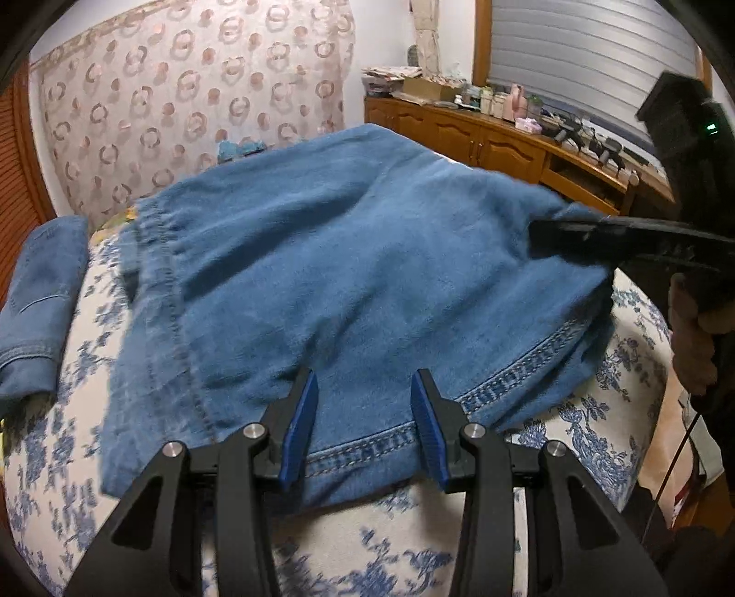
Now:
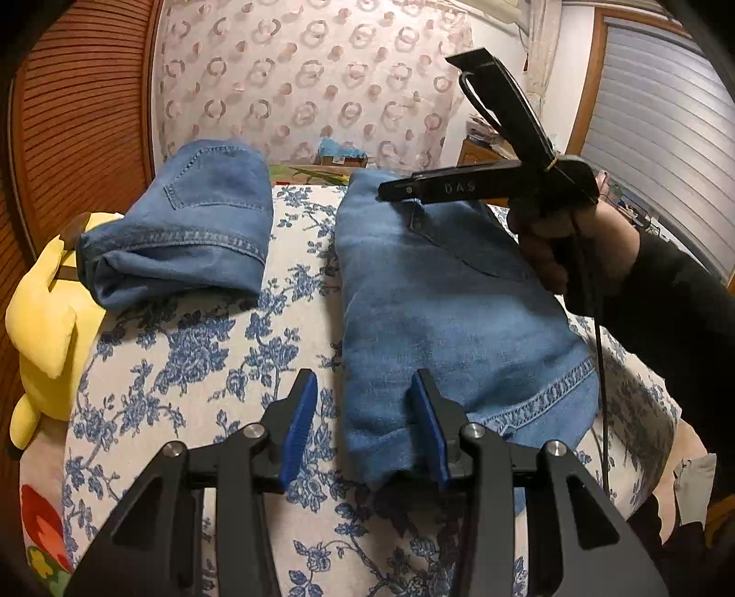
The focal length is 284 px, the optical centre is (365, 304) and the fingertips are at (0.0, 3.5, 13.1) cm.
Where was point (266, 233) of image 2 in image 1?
[59, 319]
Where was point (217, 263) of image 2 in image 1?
[17, 377]
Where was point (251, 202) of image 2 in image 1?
[52, 290]
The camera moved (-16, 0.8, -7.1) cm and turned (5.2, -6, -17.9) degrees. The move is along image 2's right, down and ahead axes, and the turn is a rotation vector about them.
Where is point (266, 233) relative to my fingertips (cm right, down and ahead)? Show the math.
In image 1: (59, 319)
Lens distortion: too large to triangulate
Depth ≈ 22.9 cm
Right of the camera ≈ -8.6 cm
Down from the camera ≈ -6.2 cm
Offset = (right, down, depth) - fingertips = (-8.6, -6.2, 22.9) - (0.0, 3.5, 13.1) = (-8.6, -9.7, 9.8) cm
Between the fingers? no
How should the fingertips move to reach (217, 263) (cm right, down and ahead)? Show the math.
In image 1: (17, 377)
Lens distortion: too large to triangulate
Depth ≈ 17.1 cm
Right of the camera ≈ -10.0 cm
Down from the camera ≈ -2.8 cm
Offset = (right, down, depth) - fingertips = (-10.0, -2.8, 17.1) - (0.0, 3.5, 13.1) = (-10.0, -6.3, 4.0) cm
Between the fingers? no
